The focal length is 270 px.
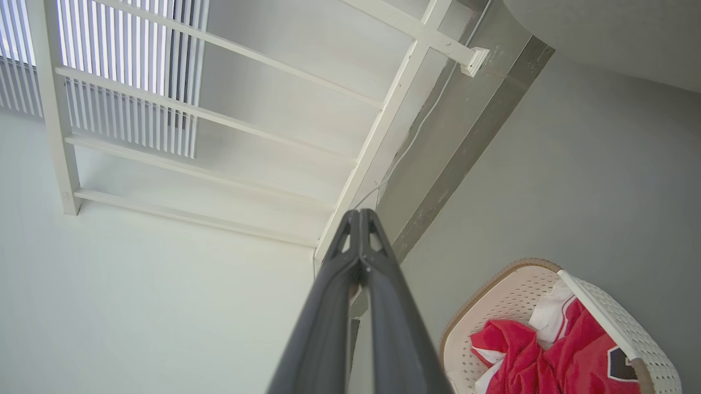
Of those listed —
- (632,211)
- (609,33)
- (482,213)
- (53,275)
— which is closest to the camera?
(609,33)

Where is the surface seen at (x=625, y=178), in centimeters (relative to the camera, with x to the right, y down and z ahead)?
(42.7, -2.6, 40.3)

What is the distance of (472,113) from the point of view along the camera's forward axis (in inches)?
26.95

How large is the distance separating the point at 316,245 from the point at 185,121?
618mm

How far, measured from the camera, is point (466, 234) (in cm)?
69.2

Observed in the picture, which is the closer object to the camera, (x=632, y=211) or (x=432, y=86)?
(x=632, y=211)

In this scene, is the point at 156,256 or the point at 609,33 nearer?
the point at 609,33

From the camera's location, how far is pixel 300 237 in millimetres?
1054

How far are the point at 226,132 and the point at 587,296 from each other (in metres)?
1.066

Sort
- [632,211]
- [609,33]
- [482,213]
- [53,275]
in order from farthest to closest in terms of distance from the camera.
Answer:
[53,275] → [482,213] → [632,211] → [609,33]

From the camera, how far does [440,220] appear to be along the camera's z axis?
80.7cm

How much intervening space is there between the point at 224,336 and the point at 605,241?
109.5 centimetres

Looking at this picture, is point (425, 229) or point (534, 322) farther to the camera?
point (425, 229)

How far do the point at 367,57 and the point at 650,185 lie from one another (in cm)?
79.1

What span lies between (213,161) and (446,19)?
3.167ft

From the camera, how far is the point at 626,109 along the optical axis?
42.3 cm

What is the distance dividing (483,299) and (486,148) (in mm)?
421

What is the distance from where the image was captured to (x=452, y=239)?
0.735 meters

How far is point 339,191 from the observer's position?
3.912ft

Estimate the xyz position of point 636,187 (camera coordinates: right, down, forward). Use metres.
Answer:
(0.428, -0.012, 0.387)

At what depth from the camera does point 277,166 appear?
1.103 metres

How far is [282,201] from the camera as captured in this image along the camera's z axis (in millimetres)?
1082

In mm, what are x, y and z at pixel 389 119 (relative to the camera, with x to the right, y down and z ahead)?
(115, -220, 782)
